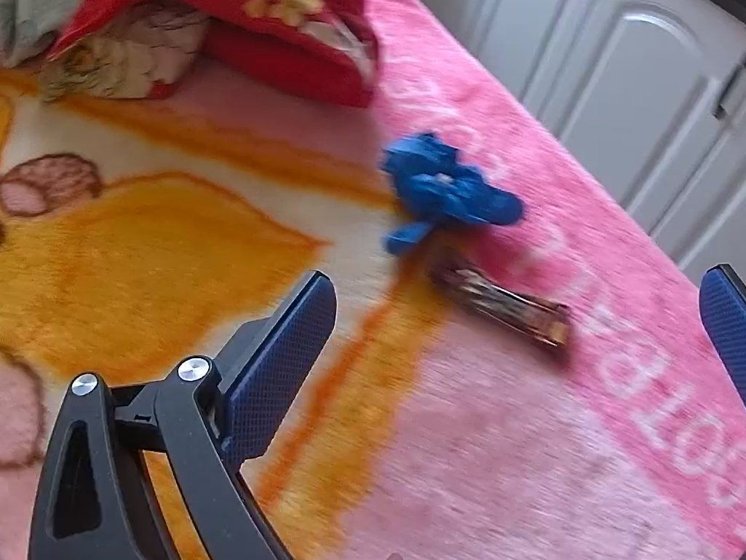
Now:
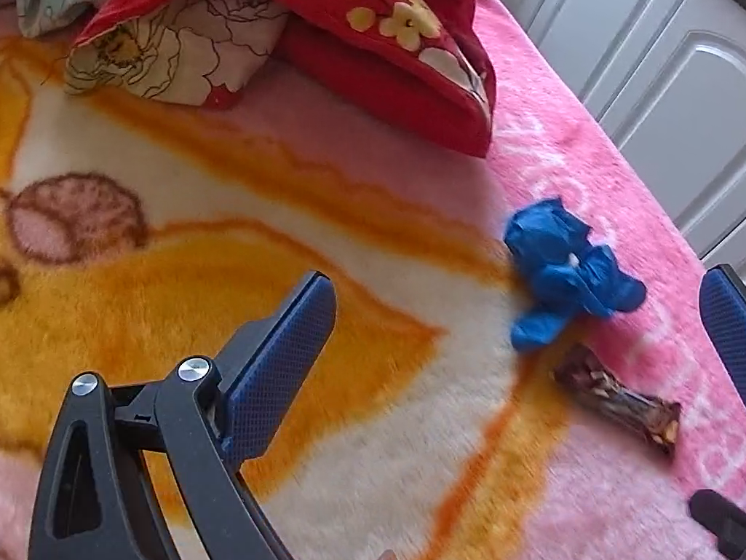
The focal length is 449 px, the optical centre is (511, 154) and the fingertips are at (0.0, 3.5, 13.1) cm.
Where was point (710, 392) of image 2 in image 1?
[612, 302]
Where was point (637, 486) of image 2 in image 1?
[523, 385]
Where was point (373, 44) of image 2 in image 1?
[266, 26]
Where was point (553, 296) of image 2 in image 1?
[424, 209]
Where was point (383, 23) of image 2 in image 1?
[273, 8]
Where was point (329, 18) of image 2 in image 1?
[234, 13]
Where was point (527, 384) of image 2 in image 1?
[405, 286]
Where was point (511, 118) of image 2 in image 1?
[408, 84]
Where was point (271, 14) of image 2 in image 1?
[196, 21]
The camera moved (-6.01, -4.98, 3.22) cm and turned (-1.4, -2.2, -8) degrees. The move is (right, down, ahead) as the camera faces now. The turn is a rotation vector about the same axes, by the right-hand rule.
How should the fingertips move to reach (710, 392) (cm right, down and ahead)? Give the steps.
Match in image 1: (612, 302)
Lens distortion: too large to triangulate
Depth by eye ≈ 21.9 cm
Right of the camera ≈ 11.7 cm
Down from the camera ≈ 14.0 cm
Offset = (right, down, depth) − fingertips = (11.7, 14.0, 21.9) − (0.0, 3.5, 13.1) = (11.7, 10.5, 8.8) cm
Would closing now pinch that exact spot? no
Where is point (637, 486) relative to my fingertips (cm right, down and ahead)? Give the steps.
Match in image 1: (523, 385)
Lens distortion: too large to triangulate
Depth by eye ≈ 15.9 cm
Right of the camera ≈ 5.8 cm
Down from the camera ≈ 15.3 cm
Offset = (right, down, depth) − fingertips = (5.8, 15.3, 15.9) − (0.0, 3.5, 13.1) = (5.8, 11.8, 2.8) cm
Would closing now pinch that exact spot? no
